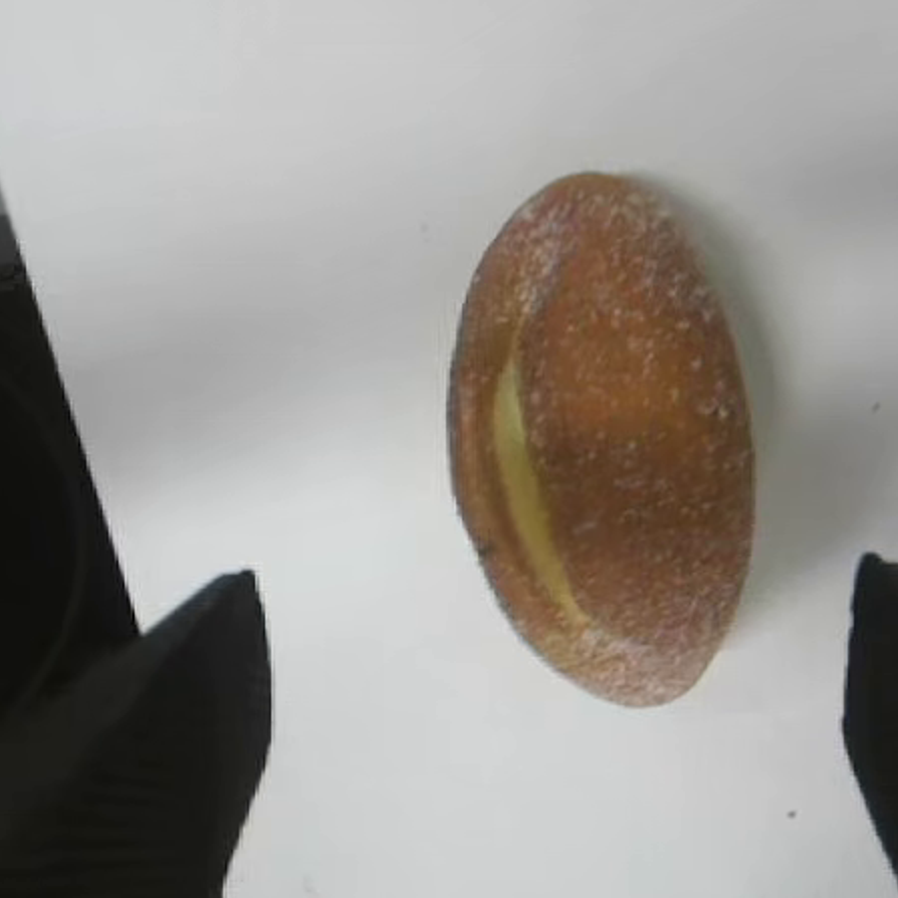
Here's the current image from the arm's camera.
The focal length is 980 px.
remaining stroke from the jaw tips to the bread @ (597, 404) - 0.076 meters
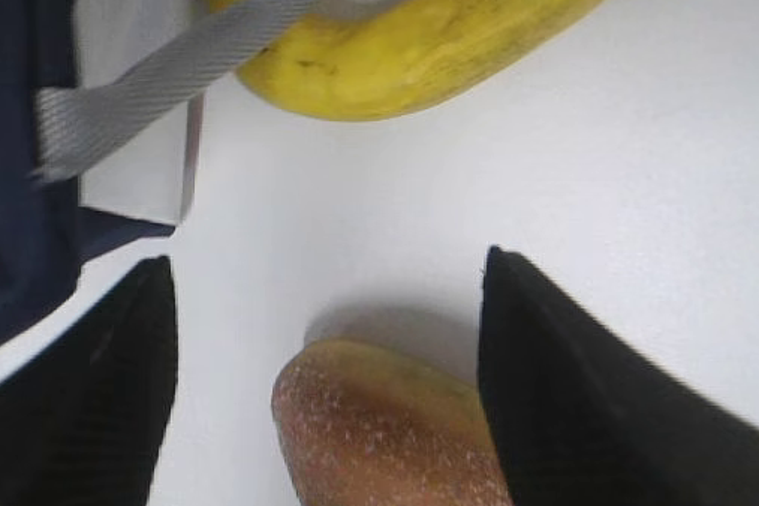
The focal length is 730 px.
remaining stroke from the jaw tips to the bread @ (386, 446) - 0.102 meters
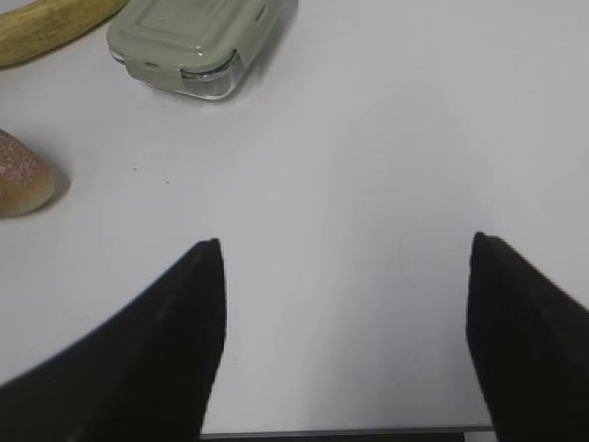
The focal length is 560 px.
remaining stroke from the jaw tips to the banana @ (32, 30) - 0.369 meters
